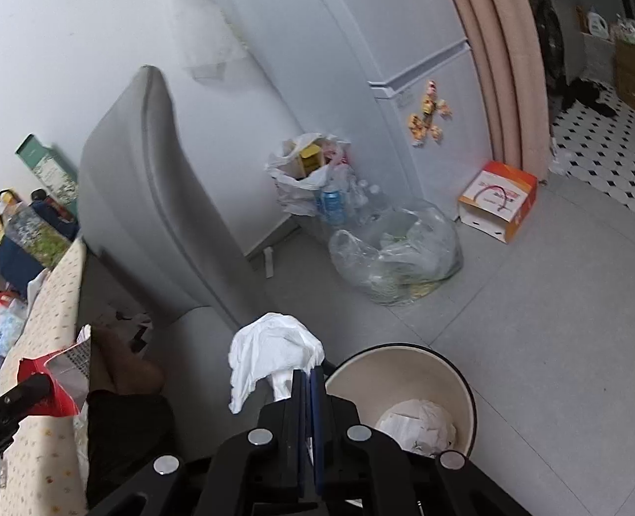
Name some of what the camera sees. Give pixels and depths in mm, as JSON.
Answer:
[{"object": "grey chair", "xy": [165, 197], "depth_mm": 276}, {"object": "waste bin", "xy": [401, 394], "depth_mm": 537}]

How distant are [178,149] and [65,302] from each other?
0.974 feet

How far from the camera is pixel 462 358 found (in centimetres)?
72.6

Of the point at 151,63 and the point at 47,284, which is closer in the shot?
the point at 47,284

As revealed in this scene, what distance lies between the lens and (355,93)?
0.714 metres

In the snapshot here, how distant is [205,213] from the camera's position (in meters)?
0.329

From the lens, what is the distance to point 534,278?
754 mm

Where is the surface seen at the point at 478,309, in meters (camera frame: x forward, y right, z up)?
(0.790, 0.472, -0.136)

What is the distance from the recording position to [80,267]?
16.63 inches

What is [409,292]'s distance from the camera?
89.5 cm

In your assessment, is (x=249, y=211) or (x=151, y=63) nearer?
(x=151, y=63)

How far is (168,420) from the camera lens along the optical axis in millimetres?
445

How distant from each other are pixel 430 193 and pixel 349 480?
0.906 metres

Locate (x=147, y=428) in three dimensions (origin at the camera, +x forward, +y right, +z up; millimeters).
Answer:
(401, -293, -285)

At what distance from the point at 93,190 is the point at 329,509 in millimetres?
926

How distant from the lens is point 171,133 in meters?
0.289

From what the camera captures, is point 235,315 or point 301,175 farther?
point 301,175

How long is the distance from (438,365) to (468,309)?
50.5cm
